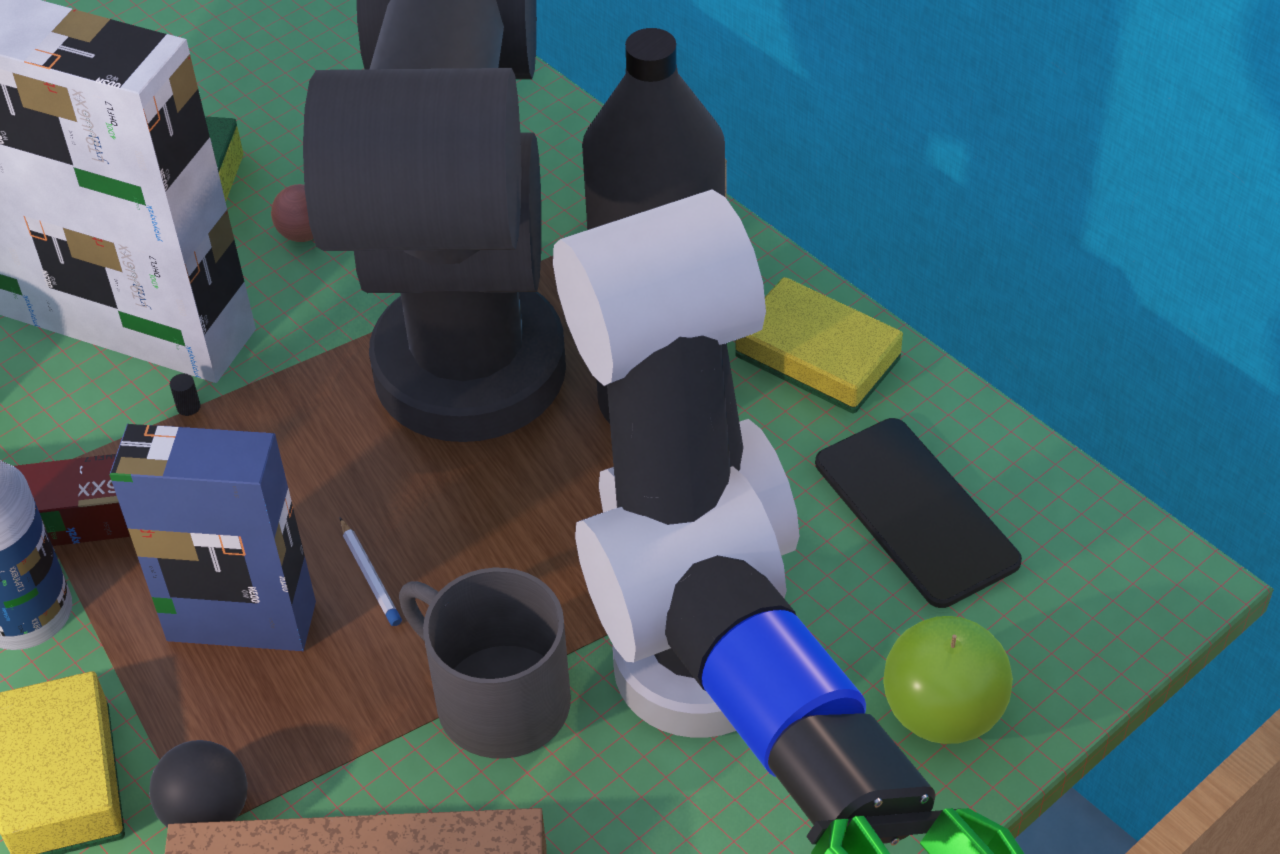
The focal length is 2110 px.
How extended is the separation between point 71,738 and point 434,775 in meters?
0.217

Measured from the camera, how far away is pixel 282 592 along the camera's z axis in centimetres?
129.1

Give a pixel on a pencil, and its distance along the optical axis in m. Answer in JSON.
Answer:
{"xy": [370, 575], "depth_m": 1.368}

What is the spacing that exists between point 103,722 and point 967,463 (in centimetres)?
58.7

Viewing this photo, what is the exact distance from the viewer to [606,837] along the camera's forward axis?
4.097 ft

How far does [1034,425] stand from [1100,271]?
0.787ft

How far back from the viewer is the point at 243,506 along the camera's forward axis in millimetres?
1228

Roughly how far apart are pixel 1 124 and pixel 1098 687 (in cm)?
78.7

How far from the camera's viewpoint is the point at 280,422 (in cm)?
146.5

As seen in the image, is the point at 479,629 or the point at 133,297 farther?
the point at 133,297

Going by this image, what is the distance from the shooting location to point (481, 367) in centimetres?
143.2

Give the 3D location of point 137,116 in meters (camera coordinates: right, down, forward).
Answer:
(-0.311, -0.192, 1.304)

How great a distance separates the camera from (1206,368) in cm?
160.2

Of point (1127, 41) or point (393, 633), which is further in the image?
point (1127, 41)

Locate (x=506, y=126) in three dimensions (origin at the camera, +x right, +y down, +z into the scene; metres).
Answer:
(-0.074, -0.166, 1.168)

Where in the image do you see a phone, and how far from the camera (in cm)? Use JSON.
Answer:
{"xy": [918, 512], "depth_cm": 139.0}

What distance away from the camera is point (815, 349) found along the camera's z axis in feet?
4.789

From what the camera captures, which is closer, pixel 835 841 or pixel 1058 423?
pixel 835 841

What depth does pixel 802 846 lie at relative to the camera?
1241 mm
